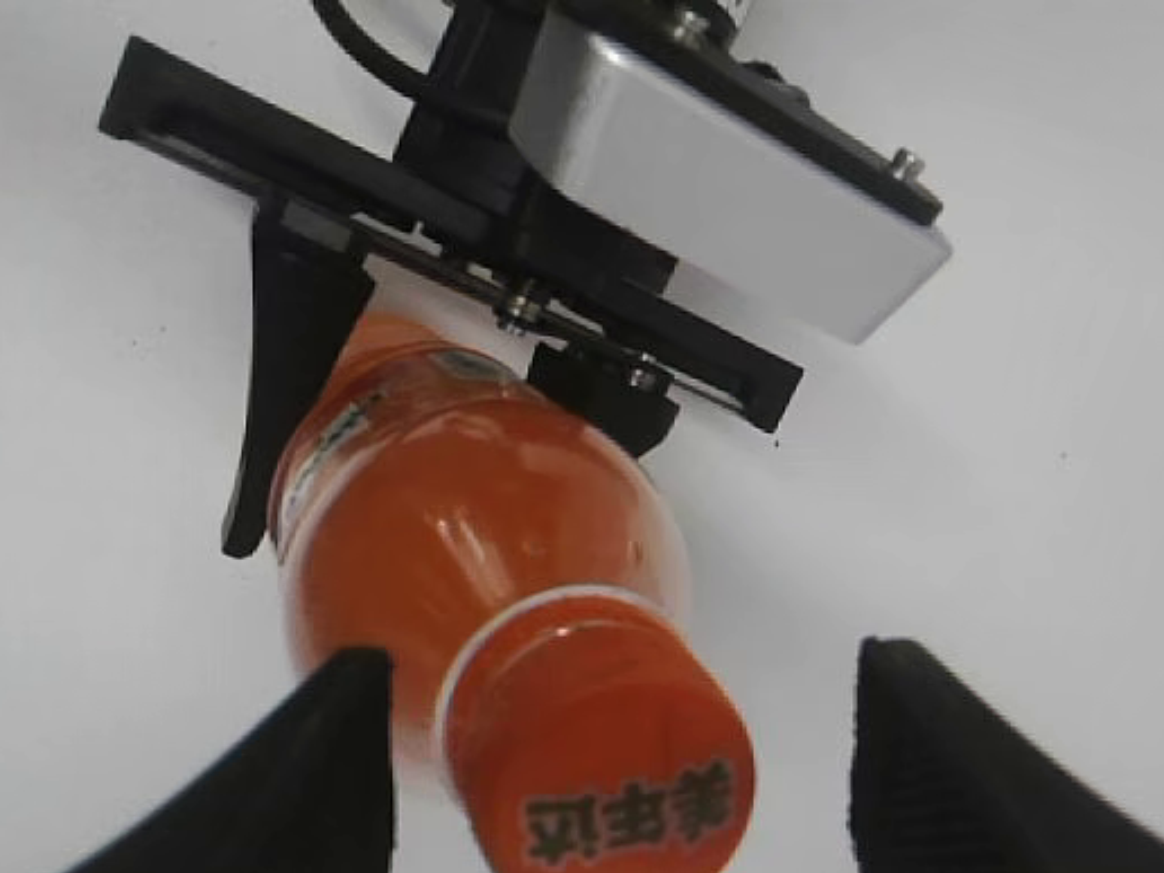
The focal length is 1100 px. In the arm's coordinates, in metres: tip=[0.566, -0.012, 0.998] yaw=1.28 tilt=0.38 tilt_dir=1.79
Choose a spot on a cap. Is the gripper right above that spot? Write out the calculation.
Cap: pixel (619, 815)
Spot straight below the gripper: (632, 731)
Offset right in the image ≈ -0.006 m
Offset up in the image ≈ -0.003 m
Image right, in the arm's axes = (cos(yaw), sin(yaw)) = (cos(1.28), sin(1.28)) = (0.287, 0.958)
Image up, in the arm's axes = (-sin(yaw), cos(yaw)) = (-0.958, 0.287)
Move = offset right * image right + offset up * image up = -0.006 * (0.287, 0.958) + (-0.003) * (-0.958, 0.287) = (0.001, -0.007) m
Goal = tip + move = (0.566, -0.012) + (0.001, -0.007) = (0.567, -0.019) m
Length of the move = sqrt(0.001^2 + (-0.007)^2) = 0.007 m
Lined up (within 0.02 m)? 0.007 < 0.02, so yes
